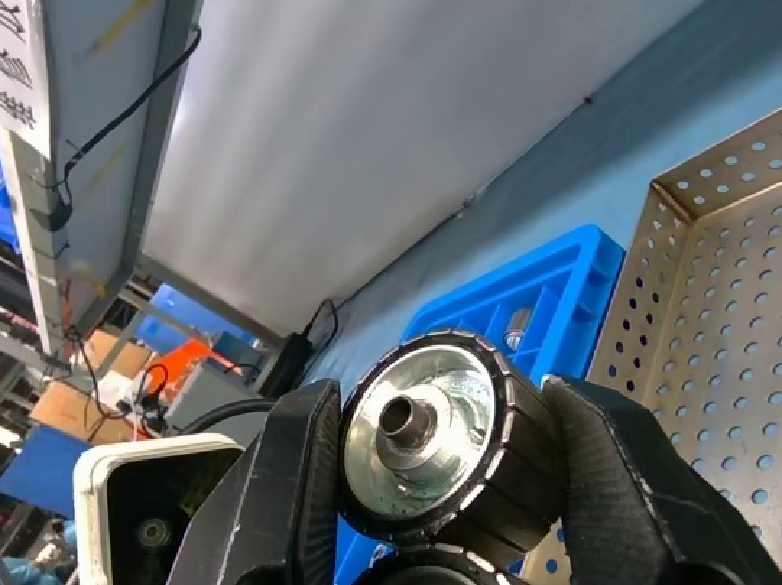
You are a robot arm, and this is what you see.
The metal roller at <450, 458> has a width of 4 centimeters.
The z-distance from the camera to the metal roller at <450, 458> is 8 centimeters.
